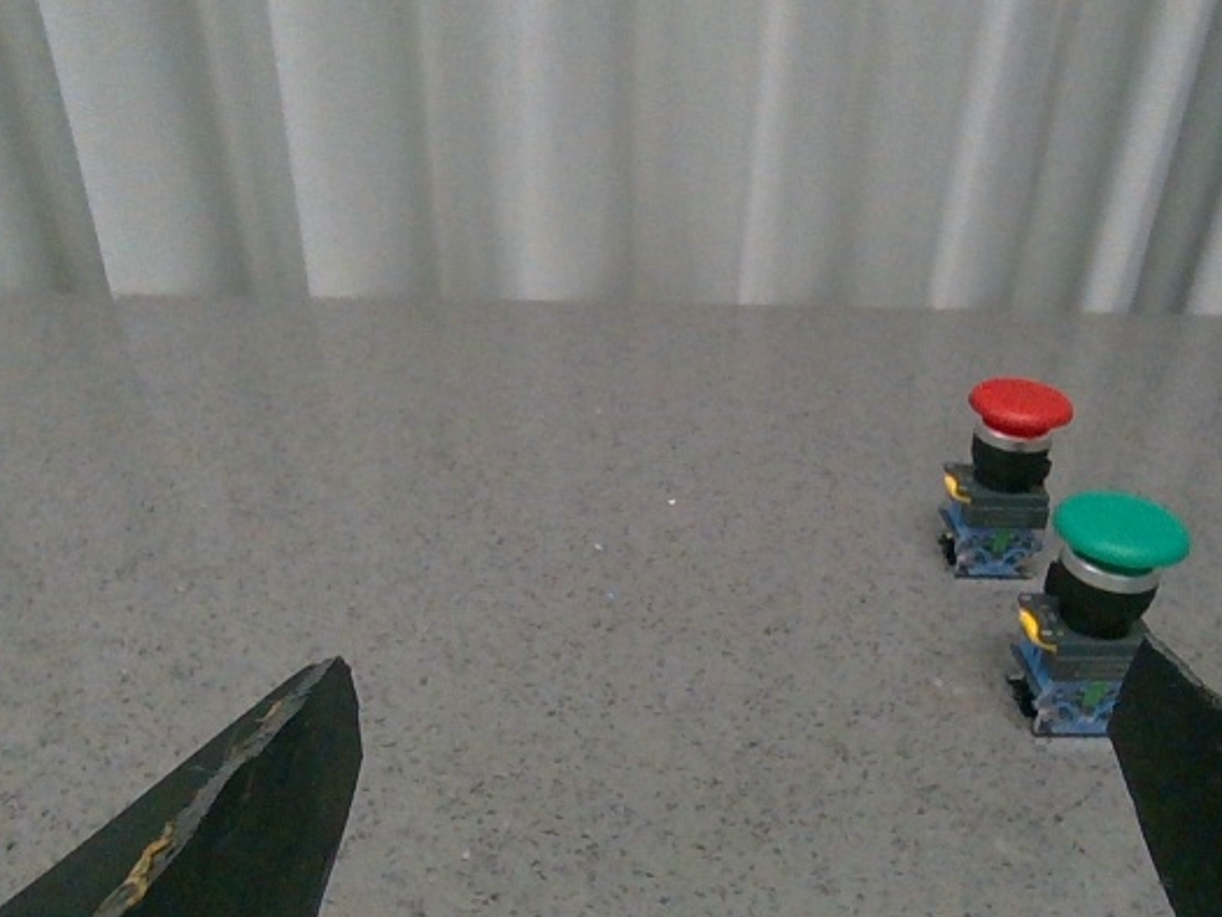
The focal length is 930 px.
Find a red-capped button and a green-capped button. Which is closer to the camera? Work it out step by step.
Red-capped button: at (1022, 408), depth ~ 34.9 cm
Green-capped button: at (1123, 531), depth ~ 27.2 cm
Comparison: 27.2 < 34.9
Closer to the camera: green-capped button
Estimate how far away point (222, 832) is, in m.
0.073
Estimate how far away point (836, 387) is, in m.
0.544
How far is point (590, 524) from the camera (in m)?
0.411
